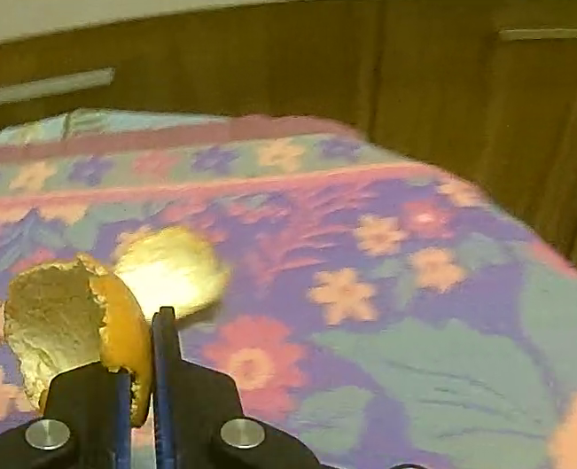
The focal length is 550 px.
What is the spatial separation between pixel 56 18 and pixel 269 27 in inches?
6.49

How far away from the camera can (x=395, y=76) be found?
47.7 cm

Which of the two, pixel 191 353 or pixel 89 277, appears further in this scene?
pixel 191 353

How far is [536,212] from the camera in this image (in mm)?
674

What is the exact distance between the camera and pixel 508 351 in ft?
0.720

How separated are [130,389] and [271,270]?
0.162m

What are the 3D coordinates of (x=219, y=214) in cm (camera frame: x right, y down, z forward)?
(-3.6, -1.0, 28.5)

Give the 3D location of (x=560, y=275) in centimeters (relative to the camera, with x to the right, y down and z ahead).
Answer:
(13.9, 2.2, 25.0)

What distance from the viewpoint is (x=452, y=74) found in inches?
19.52

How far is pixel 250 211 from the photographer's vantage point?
0.287 metres

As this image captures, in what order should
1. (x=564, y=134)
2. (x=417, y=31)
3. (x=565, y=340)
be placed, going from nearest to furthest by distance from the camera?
(x=565, y=340)
(x=417, y=31)
(x=564, y=134)

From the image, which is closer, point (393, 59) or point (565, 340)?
point (565, 340)

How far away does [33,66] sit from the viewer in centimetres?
36.1

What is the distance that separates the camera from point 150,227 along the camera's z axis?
0.909ft

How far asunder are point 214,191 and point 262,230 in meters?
0.042

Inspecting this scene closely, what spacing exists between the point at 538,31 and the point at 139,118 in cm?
40.5

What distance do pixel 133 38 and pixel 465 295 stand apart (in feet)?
0.956

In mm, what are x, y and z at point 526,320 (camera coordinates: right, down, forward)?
(111, 39, 231)

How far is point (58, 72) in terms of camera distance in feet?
1.215

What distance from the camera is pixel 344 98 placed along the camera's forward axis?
1.563 ft

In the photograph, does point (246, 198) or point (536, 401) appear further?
point (246, 198)

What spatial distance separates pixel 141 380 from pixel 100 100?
0.342 metres

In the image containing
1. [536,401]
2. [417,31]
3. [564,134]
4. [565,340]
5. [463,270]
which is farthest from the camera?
[564,134]
